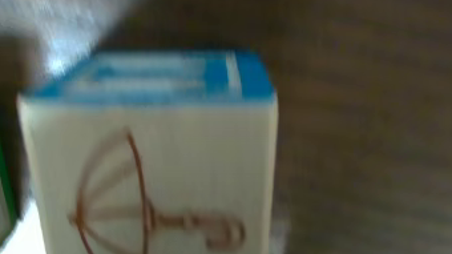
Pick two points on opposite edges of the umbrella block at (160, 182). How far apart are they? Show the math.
Physical size ≈ 2.9 cm
Endpoints: (32, 182), (271, 182)
Size in the image = 271 − 32 = 239 px
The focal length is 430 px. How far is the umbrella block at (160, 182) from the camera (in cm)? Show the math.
Depth = focal length × physical size ÷ size in the image = 430 × 2.9 ÷ 239 = 5.2 cm
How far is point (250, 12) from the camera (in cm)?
7.0
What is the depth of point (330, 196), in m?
0.083
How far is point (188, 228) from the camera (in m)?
0.054
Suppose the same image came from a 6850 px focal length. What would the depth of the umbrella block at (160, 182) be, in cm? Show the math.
Depth = focal length × physical size ÷ size in the image = 6850 × 2.9 ÷ 239 = 83.1 cm
